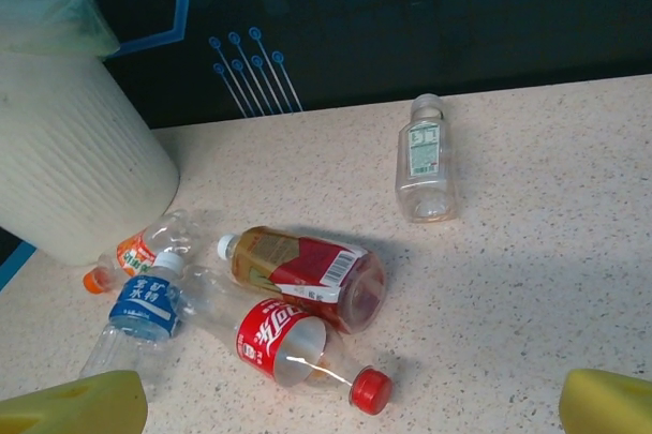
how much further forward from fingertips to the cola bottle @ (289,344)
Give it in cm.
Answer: Around 18.5 centimetres.
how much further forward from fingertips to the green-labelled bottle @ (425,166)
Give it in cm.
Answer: Around 31.6 centimetres.
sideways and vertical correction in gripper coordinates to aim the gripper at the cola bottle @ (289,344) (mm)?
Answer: Left 45 millimetres and down 146 millimetres.
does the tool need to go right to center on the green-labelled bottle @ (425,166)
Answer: Yes.
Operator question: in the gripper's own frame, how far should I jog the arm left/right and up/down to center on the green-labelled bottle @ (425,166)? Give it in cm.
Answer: Right 7.3 centimetres and down 4.4 centimetres.
